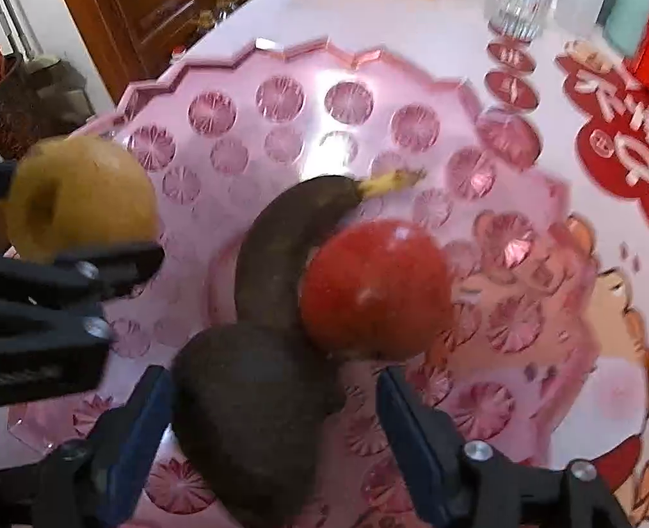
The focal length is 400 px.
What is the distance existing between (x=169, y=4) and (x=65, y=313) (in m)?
1.433

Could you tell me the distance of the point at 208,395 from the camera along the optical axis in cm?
11.6

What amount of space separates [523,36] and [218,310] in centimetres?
44.8

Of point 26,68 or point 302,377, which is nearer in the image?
point 302,377

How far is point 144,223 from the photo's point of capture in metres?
0.139

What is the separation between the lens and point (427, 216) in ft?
0.697

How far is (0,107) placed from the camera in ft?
2.407

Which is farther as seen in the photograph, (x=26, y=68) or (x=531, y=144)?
(x=26, y=68)

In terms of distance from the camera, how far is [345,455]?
14.8cm

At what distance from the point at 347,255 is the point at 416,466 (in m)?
0.089

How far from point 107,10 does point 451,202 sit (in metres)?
1.086

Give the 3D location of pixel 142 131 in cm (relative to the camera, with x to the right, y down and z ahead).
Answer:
(-10.6, -8.0, 20.5)

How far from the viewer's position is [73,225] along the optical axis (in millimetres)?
121

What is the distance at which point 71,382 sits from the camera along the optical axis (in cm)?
8.1

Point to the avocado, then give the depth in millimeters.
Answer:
[254,425], 115 millimeters

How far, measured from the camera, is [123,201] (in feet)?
0.426

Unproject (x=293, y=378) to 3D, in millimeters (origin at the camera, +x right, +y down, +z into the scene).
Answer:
(-10, 41, 135)

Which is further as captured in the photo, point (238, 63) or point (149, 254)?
point (238, 63)
